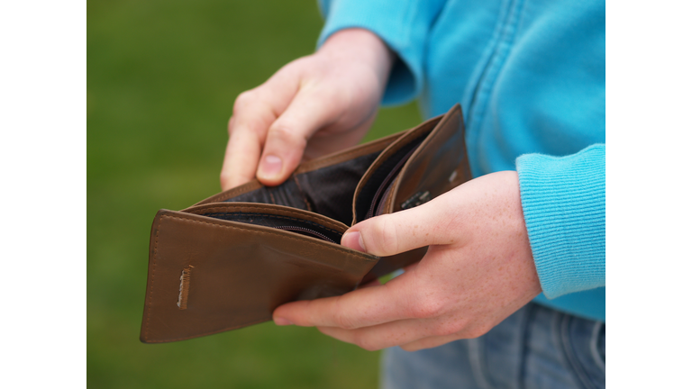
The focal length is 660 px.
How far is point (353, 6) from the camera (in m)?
0.534
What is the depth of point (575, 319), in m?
0.476
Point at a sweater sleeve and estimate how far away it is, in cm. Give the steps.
Location: (567, 218)
Edge pixels: (561, 157), (570, 292)
Span in the image = √((570 - 561)² + (292 - 157)²) = 135 px
Real span ≈ 7.8 cm
Depth = focal length · real span / span in the image = 660 · 7.8 / 135 = 38.1 cm
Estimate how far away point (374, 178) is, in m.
0.437
